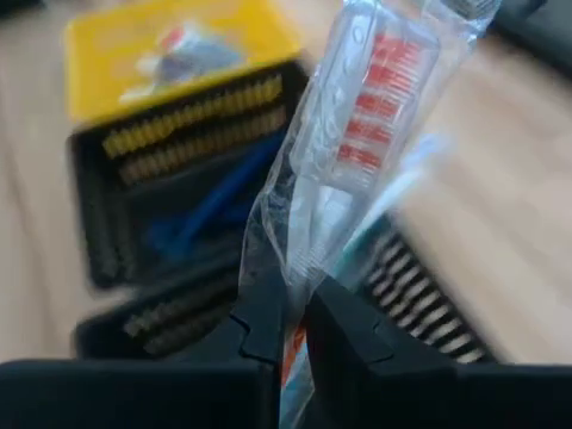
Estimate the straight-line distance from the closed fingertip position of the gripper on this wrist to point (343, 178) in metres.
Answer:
0.035

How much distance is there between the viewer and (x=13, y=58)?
1.173 feet

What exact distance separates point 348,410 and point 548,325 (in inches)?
7.59

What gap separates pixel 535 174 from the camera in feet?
0.858

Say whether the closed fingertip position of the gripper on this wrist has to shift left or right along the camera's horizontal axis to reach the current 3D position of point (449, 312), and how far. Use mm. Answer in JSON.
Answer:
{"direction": "right", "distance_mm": 65}

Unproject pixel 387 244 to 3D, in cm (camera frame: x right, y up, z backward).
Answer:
(4.8, -1.5, -18.8)

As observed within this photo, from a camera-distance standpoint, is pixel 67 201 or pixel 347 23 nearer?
pixel 347 23

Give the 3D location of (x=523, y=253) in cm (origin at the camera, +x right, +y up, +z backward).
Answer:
(13.8, -2.3, -23.3)

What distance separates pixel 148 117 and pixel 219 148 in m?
0.055

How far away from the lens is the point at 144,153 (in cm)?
25.3

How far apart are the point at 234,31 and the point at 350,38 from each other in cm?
24.1

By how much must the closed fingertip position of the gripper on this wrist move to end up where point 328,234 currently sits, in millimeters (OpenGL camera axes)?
(9, 13, -15)

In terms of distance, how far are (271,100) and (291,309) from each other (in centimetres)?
19.7

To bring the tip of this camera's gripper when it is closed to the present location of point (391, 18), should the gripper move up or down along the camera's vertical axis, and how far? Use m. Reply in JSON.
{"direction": "up", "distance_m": 0.074}

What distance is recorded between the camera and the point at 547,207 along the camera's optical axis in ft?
0.813

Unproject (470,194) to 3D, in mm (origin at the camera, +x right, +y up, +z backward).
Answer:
(118, 13, -255)

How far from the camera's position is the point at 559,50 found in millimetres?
299

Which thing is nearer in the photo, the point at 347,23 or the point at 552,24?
the point at 347,23

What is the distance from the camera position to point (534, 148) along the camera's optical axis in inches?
10.73

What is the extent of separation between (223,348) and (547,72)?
0.345 meters

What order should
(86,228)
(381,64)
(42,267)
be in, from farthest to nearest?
(42,267), (86,228), (381,64)

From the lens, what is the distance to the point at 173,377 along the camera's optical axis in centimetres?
3.4

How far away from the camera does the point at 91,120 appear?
228 mm

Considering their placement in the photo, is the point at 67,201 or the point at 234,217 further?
the point at 67,201

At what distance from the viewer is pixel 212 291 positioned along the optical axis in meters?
0.186

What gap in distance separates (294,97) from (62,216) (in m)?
0.179

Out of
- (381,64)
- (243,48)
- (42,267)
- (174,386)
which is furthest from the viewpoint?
(243,48)
